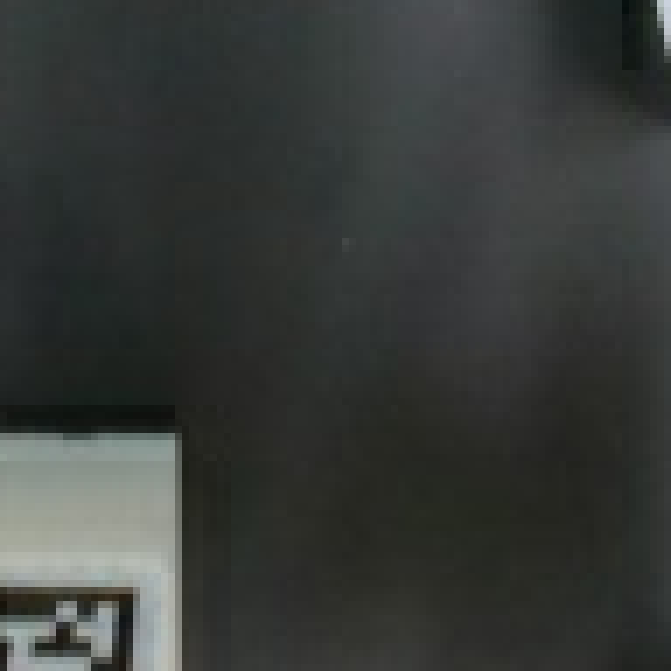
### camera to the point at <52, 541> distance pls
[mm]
147 millimeters from the camera.

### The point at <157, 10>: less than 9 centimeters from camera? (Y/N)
N

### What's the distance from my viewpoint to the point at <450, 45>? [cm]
15.9 centimeters from the camera.

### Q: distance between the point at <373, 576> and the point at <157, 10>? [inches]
Best guess: 2.4 inches.

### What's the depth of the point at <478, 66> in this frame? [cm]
Close to 16.0 centimeters.

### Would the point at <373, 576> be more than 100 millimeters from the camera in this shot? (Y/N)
Y

